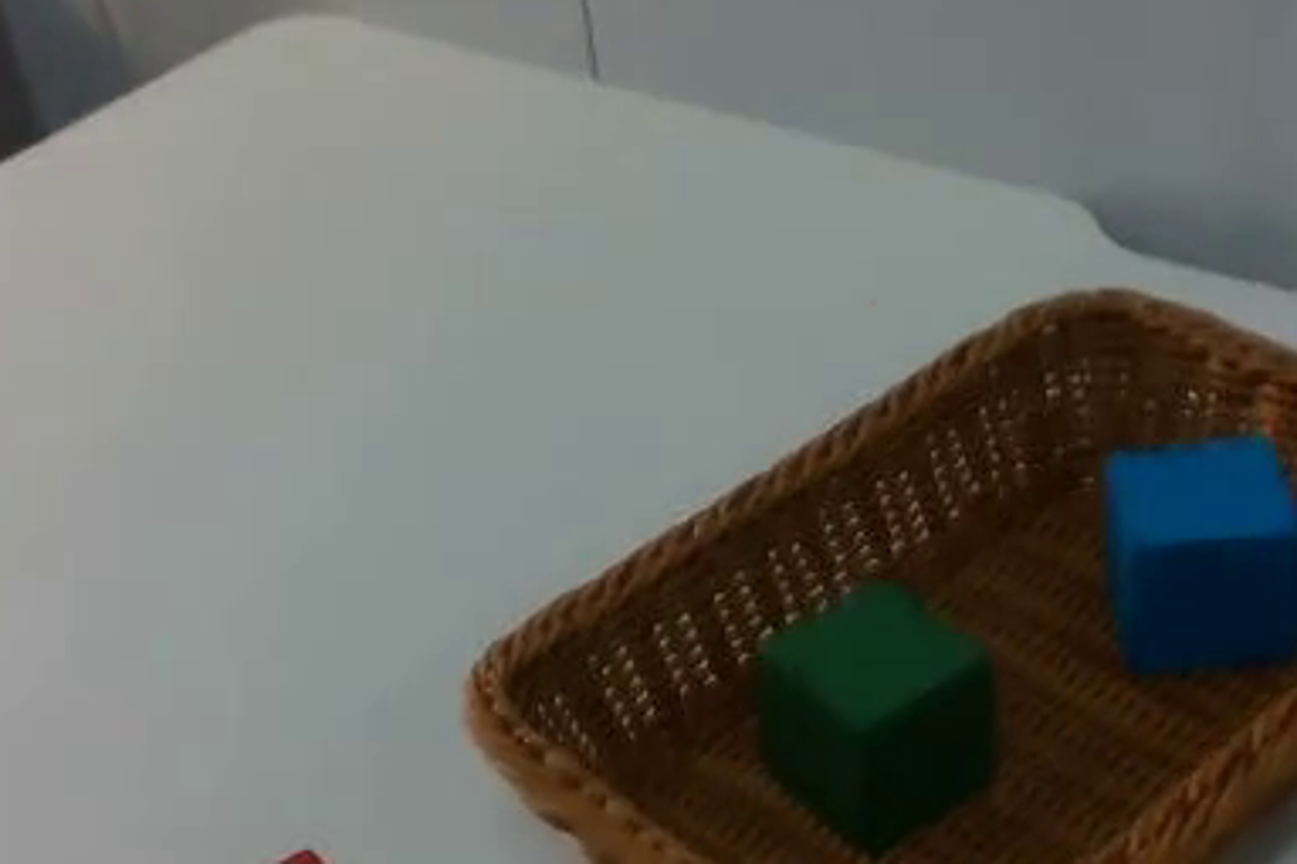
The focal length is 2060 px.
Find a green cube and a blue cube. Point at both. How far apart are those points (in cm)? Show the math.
Green cube: at (875, 692), depth ≈ 56.3 cm
Blue cube: at (1207, 547), depth ≈ 60.0 cm
Offset in the image plane ≈ 10.8 cm
Depth offset = 60.0 − 56.3 = 3.7 cm
Total distance = √(offset in the image plane² + depth offset²) = √(10.8² + 3.7²) = 11.4 cm
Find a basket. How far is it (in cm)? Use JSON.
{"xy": [953, 489], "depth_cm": 68.3}
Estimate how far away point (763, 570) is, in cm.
64.0
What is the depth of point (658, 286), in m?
0.861
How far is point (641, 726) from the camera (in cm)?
62.2
